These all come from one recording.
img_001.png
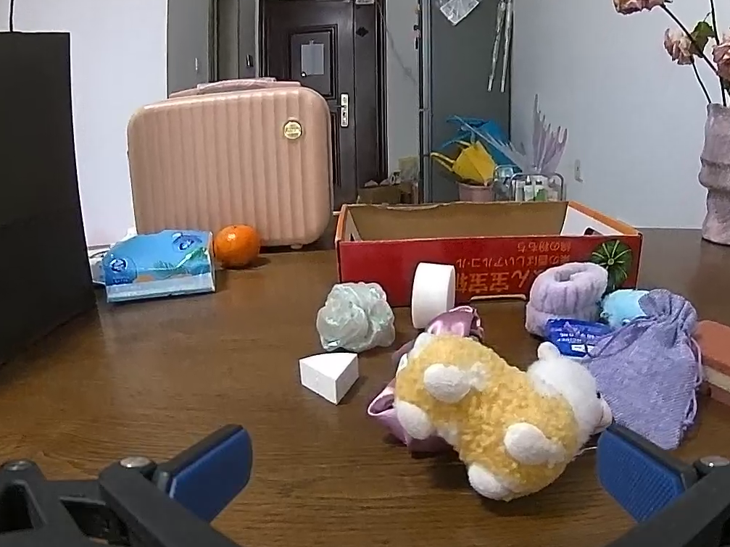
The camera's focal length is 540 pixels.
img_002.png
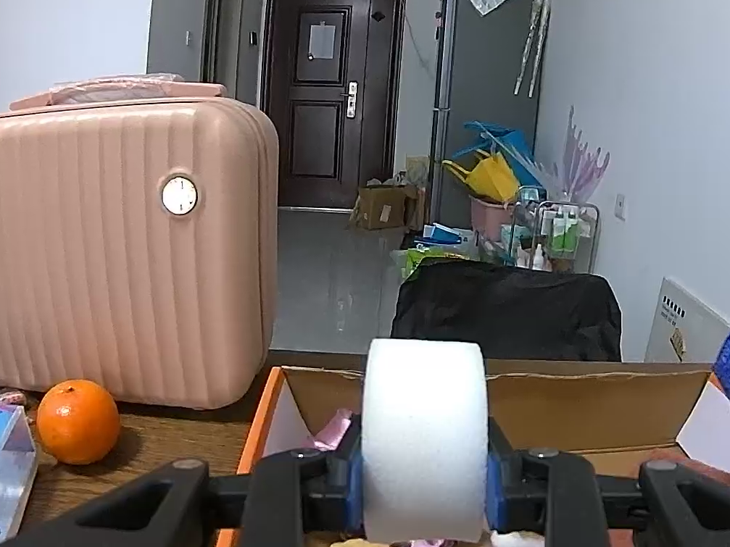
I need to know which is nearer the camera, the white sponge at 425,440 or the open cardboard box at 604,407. Weighing the white sponge at 425,440 against the open cardboard box at 604,407 for camera distance, the nearer is the white sponge.
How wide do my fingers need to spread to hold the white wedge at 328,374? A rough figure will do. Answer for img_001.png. Edge to edge, the white wedge at 328,374 spans 4 cm.
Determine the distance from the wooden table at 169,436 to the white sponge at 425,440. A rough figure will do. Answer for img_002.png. The distance separating the wooden table at 169,436 and the white sponge at 425,440 is roughly 31 cm.
